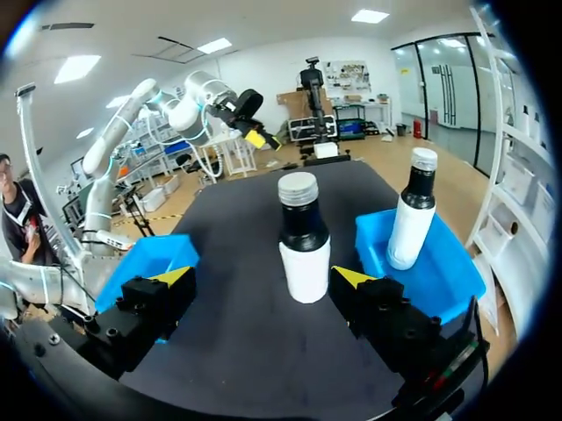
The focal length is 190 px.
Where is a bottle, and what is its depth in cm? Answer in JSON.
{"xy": [305, 236], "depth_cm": 19.7}
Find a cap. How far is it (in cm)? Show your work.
Pixel: (297, 188)
Edge pixels: (279, 191), (317, 186)
Size in the image = √((317 - 279)² + (191 - 186)²) = 38 px
Actual size ≈ 3.8 cm
Depth = focal length · actual size / size in the image = 190 · 3.8 / 38 = 19.0 cm
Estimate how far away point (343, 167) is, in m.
0.66
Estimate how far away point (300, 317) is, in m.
0.24
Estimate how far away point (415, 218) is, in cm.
19.9
